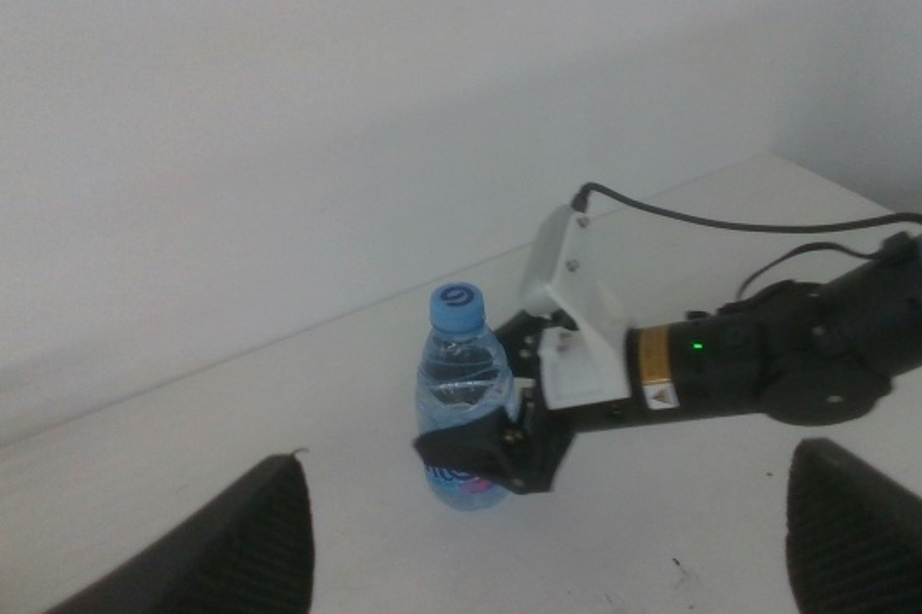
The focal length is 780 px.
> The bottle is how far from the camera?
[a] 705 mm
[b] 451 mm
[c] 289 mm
b
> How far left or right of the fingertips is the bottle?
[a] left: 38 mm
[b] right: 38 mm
a
